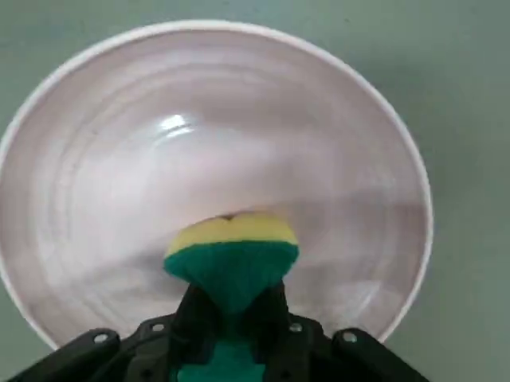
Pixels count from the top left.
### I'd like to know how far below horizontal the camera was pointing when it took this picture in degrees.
Approximately 71°.

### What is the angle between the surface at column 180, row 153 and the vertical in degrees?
Approximately 90°.

